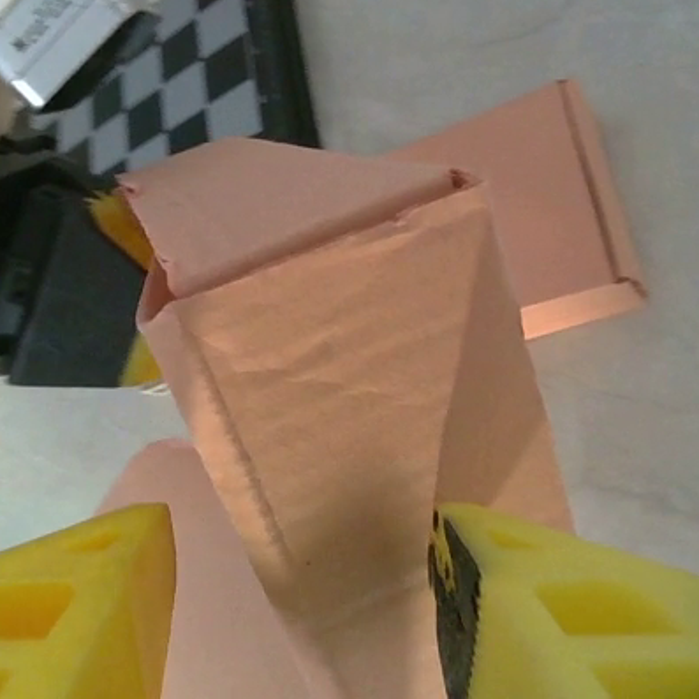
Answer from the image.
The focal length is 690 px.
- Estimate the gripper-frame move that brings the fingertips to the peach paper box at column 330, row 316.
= right by 0.1 inches, up by 1.2 inches, forward by 0.2 inches
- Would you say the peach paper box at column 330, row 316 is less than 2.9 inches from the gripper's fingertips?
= yep
